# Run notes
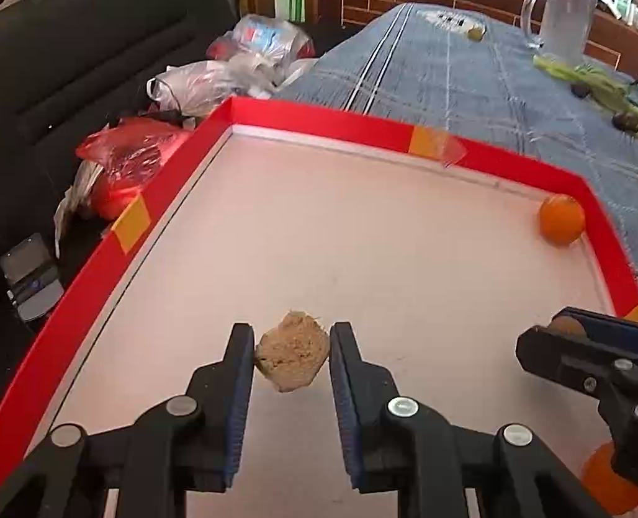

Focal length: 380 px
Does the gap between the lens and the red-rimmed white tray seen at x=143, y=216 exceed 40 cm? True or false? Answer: False
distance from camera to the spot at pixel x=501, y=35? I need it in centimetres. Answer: 52.4
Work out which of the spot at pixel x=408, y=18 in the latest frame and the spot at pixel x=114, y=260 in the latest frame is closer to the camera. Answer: spot at pixel x=114, y=260 in the latest frame
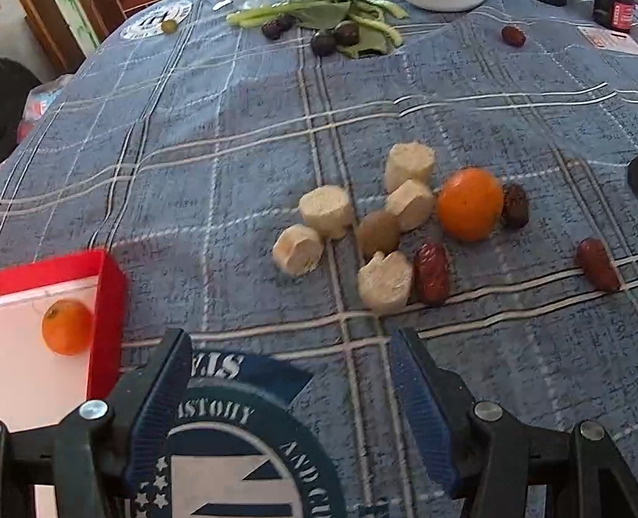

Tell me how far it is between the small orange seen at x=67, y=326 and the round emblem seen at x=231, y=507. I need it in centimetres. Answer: 12.1
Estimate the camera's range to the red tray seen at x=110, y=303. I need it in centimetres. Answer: 18.0
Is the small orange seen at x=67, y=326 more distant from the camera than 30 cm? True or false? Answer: False
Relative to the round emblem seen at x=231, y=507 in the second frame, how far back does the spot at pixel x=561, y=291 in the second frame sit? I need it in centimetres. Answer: 2.9
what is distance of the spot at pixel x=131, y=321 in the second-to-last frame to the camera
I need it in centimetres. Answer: 14.6
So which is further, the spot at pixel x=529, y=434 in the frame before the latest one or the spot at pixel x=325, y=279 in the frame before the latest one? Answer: spot at pixel x=325, y=279 in the frame before the latest one
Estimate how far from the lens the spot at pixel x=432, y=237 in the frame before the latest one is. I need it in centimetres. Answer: 20.0
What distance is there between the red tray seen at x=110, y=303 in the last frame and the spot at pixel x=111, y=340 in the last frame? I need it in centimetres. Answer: 2.0
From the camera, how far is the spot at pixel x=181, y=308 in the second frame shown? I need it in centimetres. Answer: 19.1
